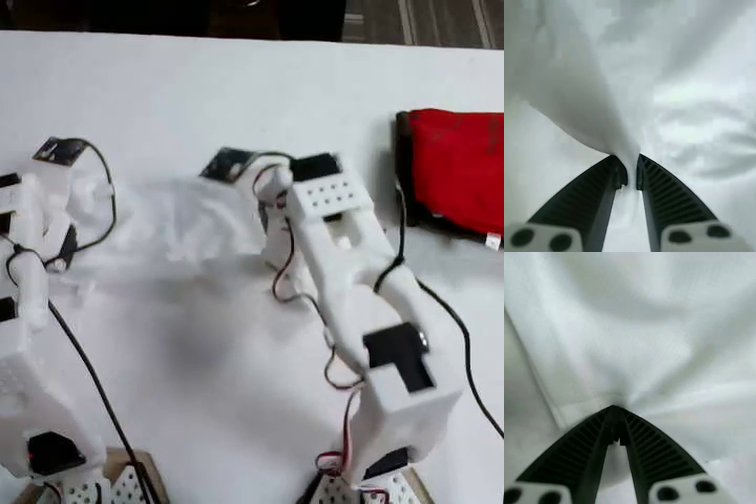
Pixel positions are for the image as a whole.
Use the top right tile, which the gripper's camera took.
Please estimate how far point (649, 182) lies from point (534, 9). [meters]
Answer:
roughly 0.112 m
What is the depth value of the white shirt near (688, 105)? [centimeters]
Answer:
roughly 14.7 cm
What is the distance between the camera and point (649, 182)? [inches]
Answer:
roughly 4.3 in
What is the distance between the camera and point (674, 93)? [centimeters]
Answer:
roughly 14.4 cm
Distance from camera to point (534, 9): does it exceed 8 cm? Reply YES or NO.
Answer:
YES
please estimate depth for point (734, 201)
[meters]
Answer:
roughly 0.180 m
